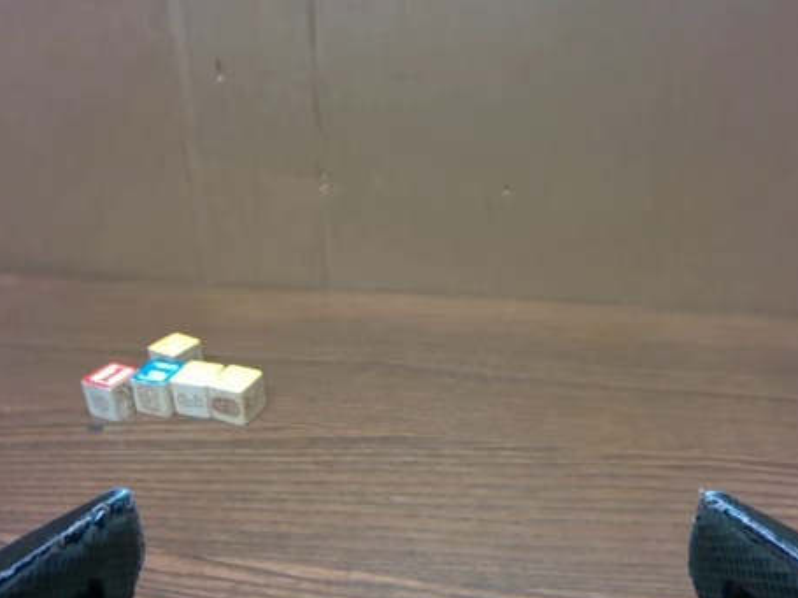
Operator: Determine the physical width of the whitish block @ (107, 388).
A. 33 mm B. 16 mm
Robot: A
